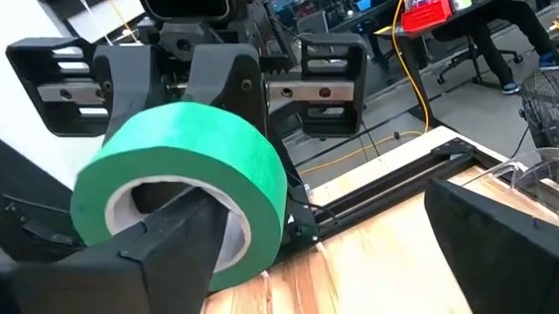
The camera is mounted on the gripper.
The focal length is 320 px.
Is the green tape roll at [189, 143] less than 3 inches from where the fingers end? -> yep
